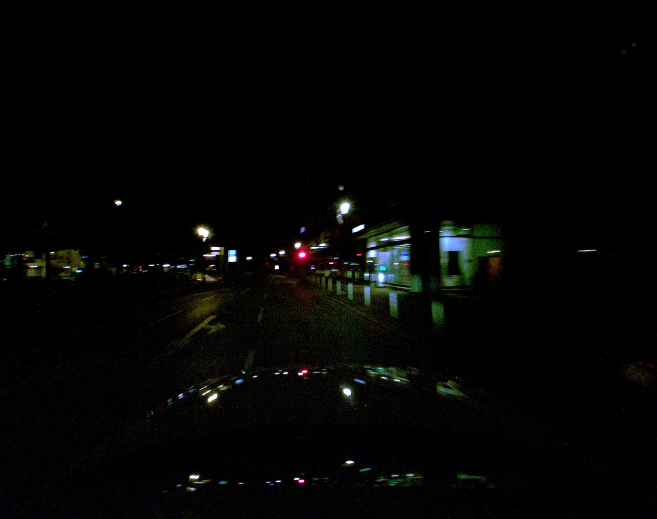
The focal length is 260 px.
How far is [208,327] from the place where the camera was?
704 centimetres

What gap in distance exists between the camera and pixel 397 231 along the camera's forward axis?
16595mm

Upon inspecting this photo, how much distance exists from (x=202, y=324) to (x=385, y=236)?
46.1 feet

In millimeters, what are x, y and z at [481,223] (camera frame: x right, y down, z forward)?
(7722, -1764, 13376)

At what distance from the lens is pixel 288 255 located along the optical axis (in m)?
72.6

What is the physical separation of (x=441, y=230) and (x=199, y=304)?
11574 millimetres

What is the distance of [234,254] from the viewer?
110 feet

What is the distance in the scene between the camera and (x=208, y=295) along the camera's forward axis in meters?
15.7

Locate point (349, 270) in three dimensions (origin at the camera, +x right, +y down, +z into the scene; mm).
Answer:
(1907, 956, 24237)

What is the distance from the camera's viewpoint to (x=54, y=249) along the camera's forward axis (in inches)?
430

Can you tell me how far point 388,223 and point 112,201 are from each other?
47.4ft

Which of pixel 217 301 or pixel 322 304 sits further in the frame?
pixel 217 301

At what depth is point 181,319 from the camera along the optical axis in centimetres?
808

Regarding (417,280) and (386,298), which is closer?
(386,298)

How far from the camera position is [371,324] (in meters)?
6.71

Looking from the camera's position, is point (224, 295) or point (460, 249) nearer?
point (460, 249)

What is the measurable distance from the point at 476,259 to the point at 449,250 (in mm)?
1619

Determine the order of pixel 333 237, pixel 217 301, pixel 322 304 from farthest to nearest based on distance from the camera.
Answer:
1. pixel 333 237
2. pixel 217 301
3. pixel 322 304

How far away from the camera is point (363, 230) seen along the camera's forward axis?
630 inches

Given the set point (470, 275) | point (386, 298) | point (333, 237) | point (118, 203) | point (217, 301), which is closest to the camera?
point (386, 298)

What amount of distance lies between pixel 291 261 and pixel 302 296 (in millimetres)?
60158

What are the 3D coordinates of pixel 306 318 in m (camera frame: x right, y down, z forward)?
(-0.65, 1.70, 7.70)

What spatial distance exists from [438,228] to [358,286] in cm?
658
